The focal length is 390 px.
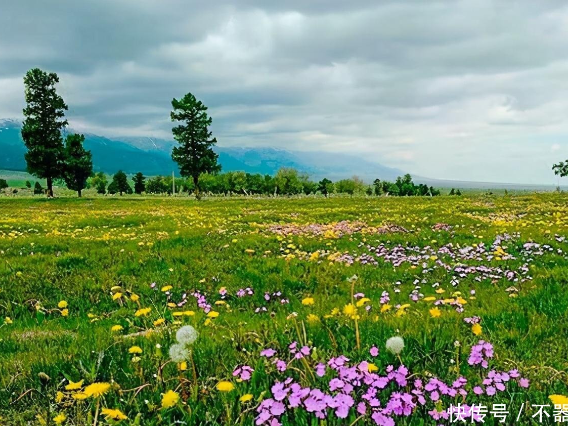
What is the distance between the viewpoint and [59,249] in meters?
12.5

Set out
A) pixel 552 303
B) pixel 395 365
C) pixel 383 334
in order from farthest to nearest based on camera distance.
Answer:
pixel 552 303 → pixel 383 334 → pixel 395 365

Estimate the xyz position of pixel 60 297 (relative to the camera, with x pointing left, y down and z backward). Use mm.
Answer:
(4368, 1663, -8015)

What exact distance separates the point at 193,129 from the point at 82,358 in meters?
65.5

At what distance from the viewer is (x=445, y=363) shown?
3.33 meters

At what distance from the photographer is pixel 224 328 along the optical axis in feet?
14.1

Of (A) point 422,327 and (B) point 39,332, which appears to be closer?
(A) point 422,327

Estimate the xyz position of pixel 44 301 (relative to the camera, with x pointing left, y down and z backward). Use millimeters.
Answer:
(4574, 1692, -7843)

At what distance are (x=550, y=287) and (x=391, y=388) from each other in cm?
499

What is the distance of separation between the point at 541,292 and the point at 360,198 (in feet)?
150

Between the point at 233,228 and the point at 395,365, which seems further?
the point at 233,228

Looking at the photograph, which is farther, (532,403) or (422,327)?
(422,327)

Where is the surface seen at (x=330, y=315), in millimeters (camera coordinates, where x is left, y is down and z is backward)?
(-561, 1232, -4697)

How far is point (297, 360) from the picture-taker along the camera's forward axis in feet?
11.0

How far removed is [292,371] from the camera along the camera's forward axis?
128 inches

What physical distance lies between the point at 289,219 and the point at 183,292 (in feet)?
44.6

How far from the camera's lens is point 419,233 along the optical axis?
1348cm

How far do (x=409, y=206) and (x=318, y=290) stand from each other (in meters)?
22.6

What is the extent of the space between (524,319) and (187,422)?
13.3 feet

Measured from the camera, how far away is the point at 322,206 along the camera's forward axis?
33.7m

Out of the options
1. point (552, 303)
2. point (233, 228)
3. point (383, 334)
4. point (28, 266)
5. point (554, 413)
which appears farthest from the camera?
point (233, 228)

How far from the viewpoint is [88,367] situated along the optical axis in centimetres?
353

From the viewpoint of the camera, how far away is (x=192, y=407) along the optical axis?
2852mm
